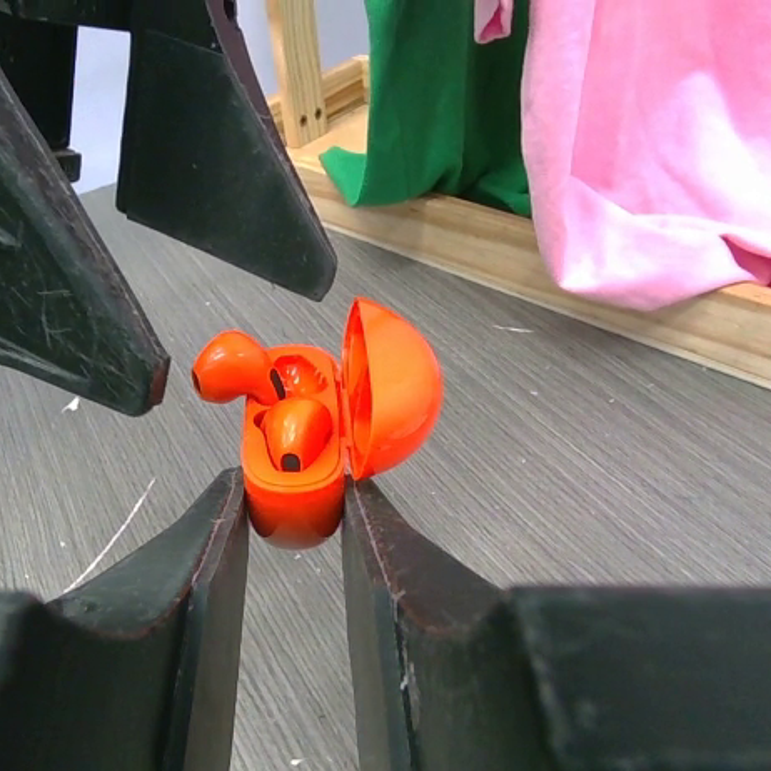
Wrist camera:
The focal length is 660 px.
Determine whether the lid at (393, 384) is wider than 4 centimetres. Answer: no
